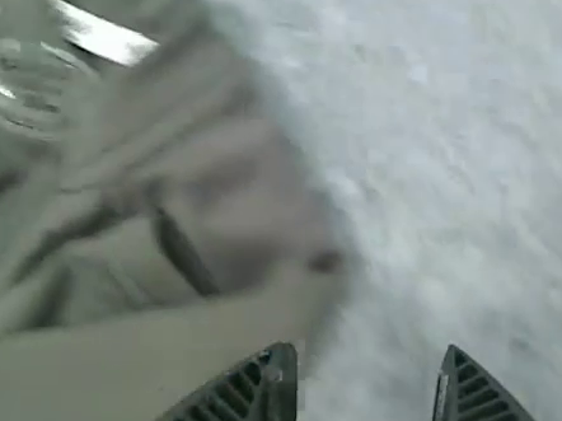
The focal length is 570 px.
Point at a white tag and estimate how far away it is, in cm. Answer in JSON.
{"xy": [89, 32], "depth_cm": 17.4}
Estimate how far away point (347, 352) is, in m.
0.18
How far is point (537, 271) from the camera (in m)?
0.19
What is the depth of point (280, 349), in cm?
13.1
